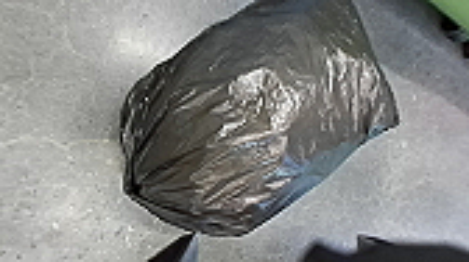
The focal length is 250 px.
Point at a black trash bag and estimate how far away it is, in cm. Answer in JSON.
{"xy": [249, 112], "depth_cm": 23.1}
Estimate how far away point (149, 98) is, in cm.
25.7
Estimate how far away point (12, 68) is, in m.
0.341
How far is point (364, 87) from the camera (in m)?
0.281
